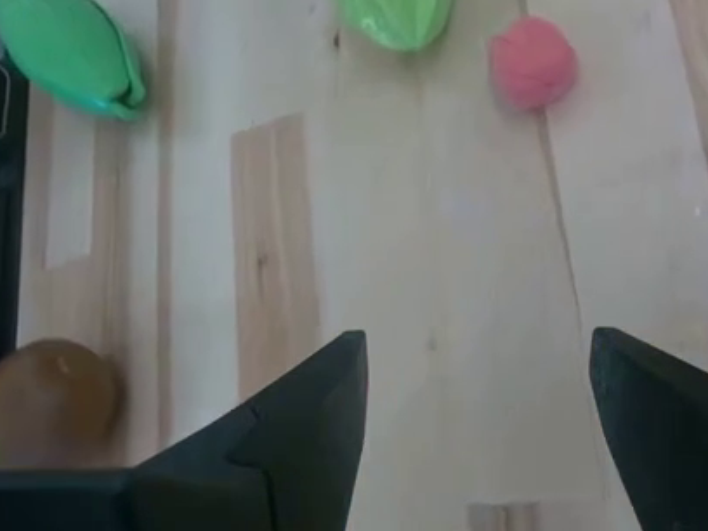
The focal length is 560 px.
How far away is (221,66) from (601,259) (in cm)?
18.8

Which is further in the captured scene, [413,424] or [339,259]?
[339,259]

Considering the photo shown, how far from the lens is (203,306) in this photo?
0.807ft

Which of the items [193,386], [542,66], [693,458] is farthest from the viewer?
[193,386]

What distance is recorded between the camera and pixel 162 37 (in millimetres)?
286

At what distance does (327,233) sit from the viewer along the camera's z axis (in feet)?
0.719

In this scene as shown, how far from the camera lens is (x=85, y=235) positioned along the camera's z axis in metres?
0.292

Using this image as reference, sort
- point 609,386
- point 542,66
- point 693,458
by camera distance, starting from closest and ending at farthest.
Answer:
point 693,458
point 609,386
point 542,66

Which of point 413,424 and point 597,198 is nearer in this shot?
point 597,198

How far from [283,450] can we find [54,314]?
0.267 m

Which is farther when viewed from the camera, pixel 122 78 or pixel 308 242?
pixel 122 78

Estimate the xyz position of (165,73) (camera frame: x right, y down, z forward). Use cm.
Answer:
(-8.9, -9.2, 28.0)

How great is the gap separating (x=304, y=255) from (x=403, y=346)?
55 mm

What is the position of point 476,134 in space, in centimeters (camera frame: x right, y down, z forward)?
(4.3, -4.6, 19.3)

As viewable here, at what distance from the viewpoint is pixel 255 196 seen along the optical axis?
0.240 m

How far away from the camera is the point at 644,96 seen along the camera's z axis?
0.165 meters

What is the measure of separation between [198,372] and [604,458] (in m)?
0.160

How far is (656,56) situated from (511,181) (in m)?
0.060

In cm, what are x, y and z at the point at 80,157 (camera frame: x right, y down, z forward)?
(-13.7, -5.5, 30.3)

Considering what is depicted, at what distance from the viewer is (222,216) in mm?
248

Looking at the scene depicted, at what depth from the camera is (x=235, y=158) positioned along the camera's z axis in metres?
0.249

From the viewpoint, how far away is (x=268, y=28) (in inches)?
9.88

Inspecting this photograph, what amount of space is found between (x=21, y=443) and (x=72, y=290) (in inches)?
3.27
